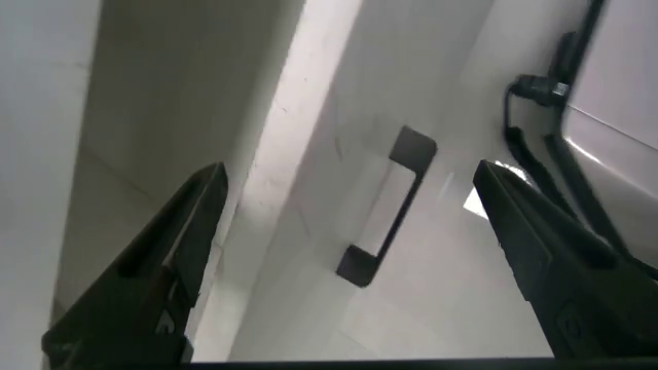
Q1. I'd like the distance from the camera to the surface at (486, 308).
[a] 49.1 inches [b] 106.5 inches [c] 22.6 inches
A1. [c] 22.6 inches

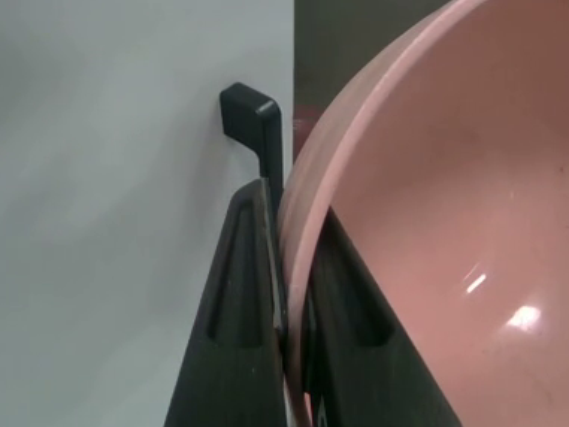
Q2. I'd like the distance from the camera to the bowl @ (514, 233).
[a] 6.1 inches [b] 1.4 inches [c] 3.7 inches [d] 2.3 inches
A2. [a] 6.1 inches

